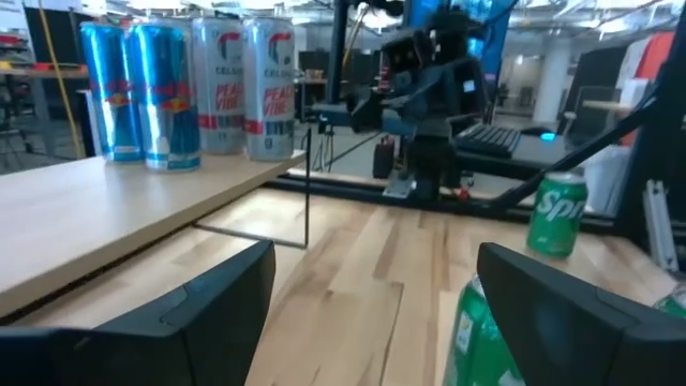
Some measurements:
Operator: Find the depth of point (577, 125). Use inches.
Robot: That's 134.5 inches.
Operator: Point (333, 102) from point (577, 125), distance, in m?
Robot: The distance is about 3.226 meters.
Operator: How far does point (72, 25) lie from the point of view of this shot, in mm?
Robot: About 3780 millimeters from the camera.
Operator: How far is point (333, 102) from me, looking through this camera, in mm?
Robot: 1223 millimeters or so.
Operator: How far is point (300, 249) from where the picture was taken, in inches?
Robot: Estimated at 20.2 inches.
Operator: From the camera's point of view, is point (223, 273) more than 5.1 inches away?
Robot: Nope.
